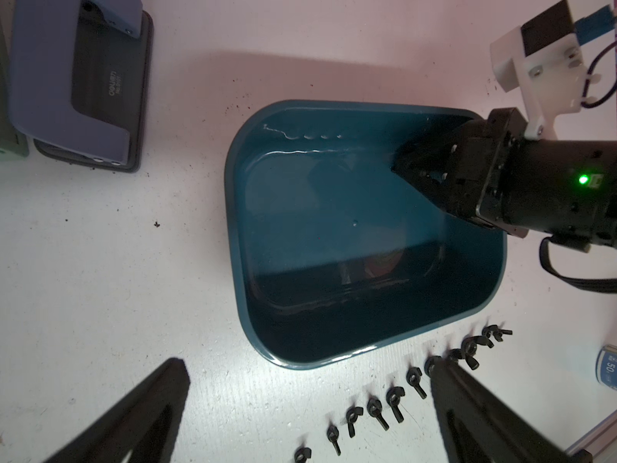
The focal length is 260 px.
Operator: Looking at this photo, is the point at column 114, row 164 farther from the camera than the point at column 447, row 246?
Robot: No
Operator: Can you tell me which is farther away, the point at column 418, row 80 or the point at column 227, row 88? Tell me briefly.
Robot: That would be the point at column 418, row 80.
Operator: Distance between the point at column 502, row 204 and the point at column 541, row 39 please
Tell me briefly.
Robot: 11.7 cm or so.
